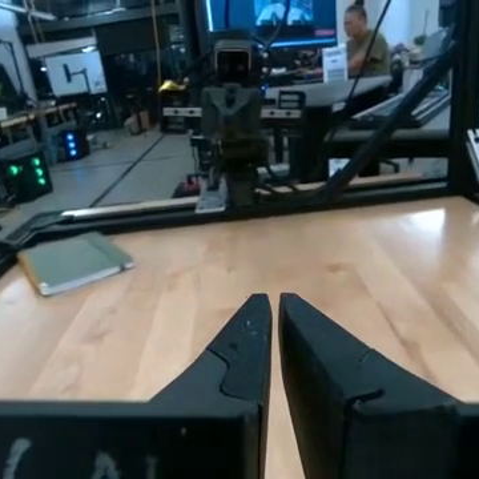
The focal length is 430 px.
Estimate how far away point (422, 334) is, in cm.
38.4
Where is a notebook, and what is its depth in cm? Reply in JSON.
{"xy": [68, 264], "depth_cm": 62.1}
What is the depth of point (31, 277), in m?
0.592
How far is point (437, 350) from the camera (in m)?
0.362
